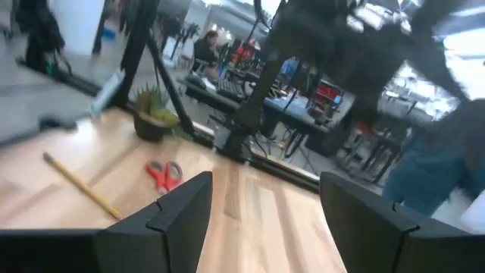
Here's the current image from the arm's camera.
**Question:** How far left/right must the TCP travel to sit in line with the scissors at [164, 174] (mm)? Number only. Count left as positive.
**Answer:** 176

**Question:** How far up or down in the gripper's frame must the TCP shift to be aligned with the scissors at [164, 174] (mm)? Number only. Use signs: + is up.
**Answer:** -198

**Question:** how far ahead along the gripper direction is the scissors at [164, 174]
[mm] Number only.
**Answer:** 355

